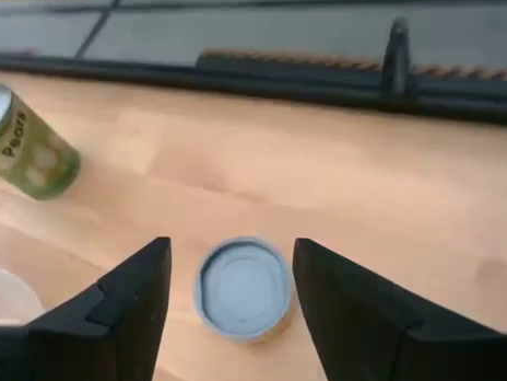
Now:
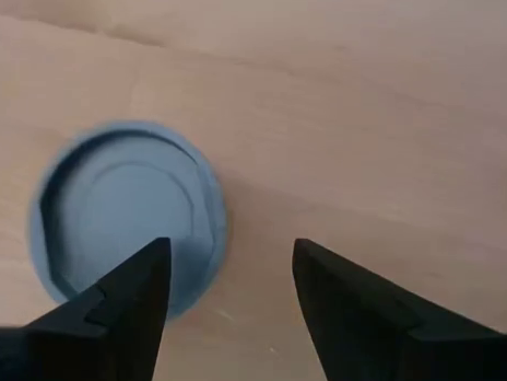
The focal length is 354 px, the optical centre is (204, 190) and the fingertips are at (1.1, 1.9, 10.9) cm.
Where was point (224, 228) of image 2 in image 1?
[291, 294]
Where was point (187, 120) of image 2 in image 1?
[276, 238]
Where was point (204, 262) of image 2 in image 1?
[279, 311]
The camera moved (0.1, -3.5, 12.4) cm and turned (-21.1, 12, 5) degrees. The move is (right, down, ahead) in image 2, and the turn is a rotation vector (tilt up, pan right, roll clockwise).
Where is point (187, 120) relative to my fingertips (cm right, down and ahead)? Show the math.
Match in image 1: (276, 238)
Lens distortion: small, but the parallax is too slight for a reliable depth
Depth ≈ 14.4 cm
Right of the camera = (x − centre x) × depth ÷ focal length = (187 − 204) × 14.4 ÷ 354 = -0.7 cm
Down from the camera = (y − centre y) × depth ÷ focal length = (120 − 190) × 14.4 ÷ 354 = -2.8 cm
From the fingertips = (right, down, depth) − fingertips = (-0.7, -2.8, 14.4) − (1.1, 1.9, 10.9) = (-1.8, -4.7, 3.5) cm
If I closed now, would that point be between the fingertips? no
